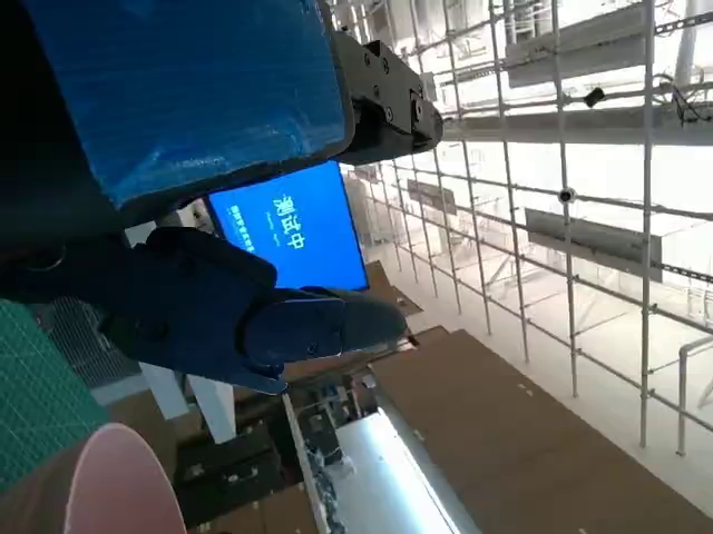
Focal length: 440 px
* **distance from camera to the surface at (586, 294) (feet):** 12.2
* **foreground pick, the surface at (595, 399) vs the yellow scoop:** not in view
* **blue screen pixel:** (299, 226)
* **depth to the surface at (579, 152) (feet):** 10.8
